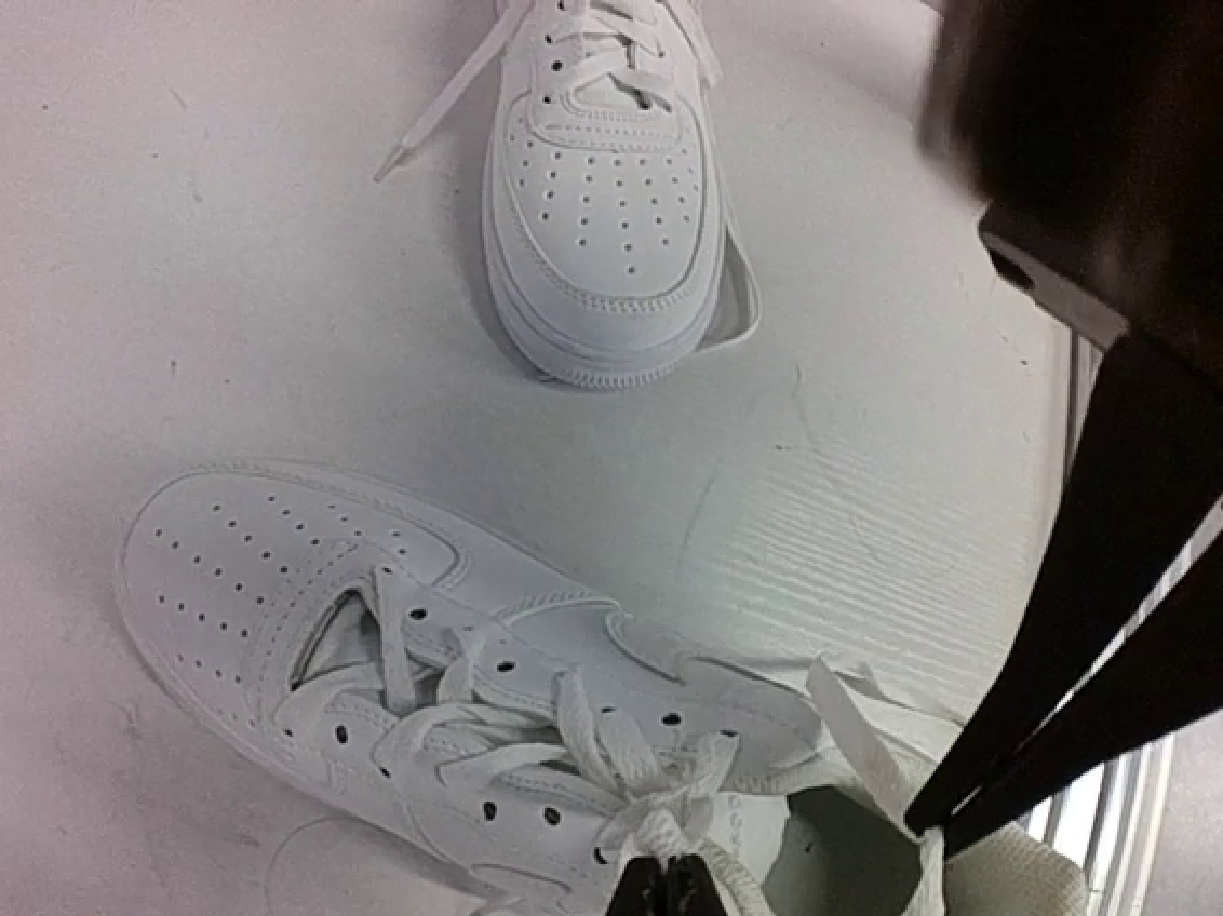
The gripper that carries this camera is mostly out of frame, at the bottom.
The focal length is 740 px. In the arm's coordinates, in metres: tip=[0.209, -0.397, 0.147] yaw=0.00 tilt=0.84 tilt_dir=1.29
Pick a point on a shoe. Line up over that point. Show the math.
Shoe: at (396, 659)
Spot straight below the gripper: (611, 845)
Offset right in the image ~ -0.044 m
Offset up in the image ~ 0.036 m
Image right, in the arm's axes = (cos(yaw), sin(yaw)) = (cos(0.00), sin(0.00)) = (1.000, 0.000)
Image up, in the arm's axes = (-sin(yaw), cos(yaw)) = (0.000, 1.000)
Move = offset right * image right + offset up * image up = -0.044 * (1.000, 0.000) + 0.036 * (0.000, 1.000) = (-0.044, 0.036) m
Target = tip + move = (0.209, -0.397) + (-0.044, 0.036) = (0.165, -0.361) m
Length of the move = sqrt((-0.044)**2 + 0.036**2) = 0.057 m
Already lined up (within 0.02 m)? 0.057 >= 0.02, so no
